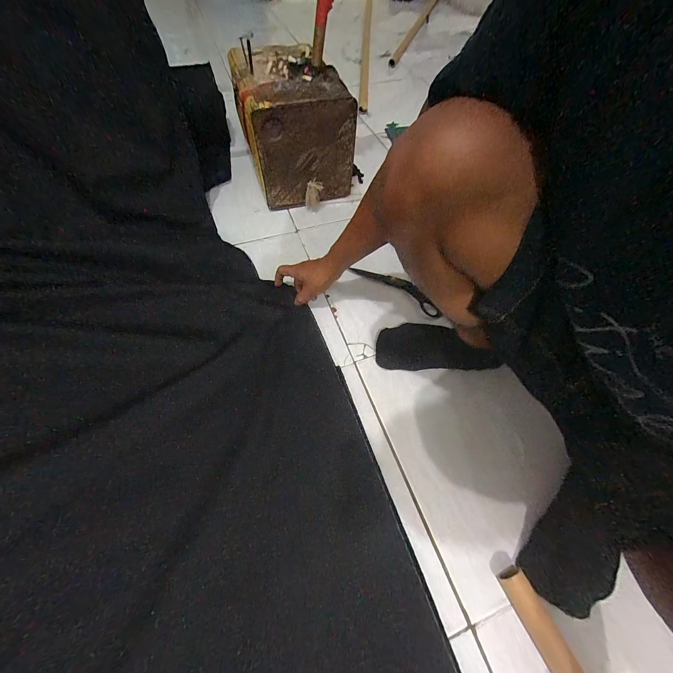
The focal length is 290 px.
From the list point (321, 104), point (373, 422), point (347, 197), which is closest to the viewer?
point (373, 422)

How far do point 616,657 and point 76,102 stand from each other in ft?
3.986

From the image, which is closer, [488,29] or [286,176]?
[488,29]

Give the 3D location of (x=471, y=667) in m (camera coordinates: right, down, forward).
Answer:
(0.166, 0.408, 0.356)

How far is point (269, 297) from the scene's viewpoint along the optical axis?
619 mm

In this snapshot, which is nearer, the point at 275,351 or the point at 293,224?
the point at 275,351

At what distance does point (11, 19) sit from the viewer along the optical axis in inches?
16.72

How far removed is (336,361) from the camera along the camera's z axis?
560 mm

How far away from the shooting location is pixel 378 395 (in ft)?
1.747

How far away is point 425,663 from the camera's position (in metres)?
0.348

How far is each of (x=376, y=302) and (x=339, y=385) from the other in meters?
0.206

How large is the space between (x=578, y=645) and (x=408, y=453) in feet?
0.959

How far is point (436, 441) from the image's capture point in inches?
19.35

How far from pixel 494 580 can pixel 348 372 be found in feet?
1.195

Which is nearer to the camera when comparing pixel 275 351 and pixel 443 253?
pixel 443 253

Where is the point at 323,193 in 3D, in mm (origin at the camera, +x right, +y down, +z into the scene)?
(-34, -383, 775)

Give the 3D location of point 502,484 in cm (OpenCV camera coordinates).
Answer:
(26.4, 23.6, 46.0)

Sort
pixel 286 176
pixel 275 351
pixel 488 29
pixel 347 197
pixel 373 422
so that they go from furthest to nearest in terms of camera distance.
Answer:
pixel 347 197
pixel 286 176
pixel 275 351
pixel 373 422
pixel 488 29

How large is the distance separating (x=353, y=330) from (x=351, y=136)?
0.478 metres

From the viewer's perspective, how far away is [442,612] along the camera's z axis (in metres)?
0.383

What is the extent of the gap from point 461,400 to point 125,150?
35.41 inches

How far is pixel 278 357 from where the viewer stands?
56.0cm

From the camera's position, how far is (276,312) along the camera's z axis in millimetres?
605
